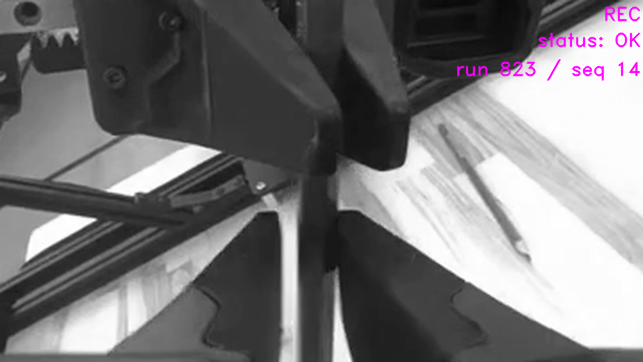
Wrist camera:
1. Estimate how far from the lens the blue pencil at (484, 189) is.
46.2 centimeters
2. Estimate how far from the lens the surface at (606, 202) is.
41.6 centimeters
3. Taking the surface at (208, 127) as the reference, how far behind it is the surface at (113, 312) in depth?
41.5 centimeters
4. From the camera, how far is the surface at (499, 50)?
17.9 centimeters
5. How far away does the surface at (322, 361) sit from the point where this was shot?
11.2 centimeters
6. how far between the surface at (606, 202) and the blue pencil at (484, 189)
8.1 centimeters
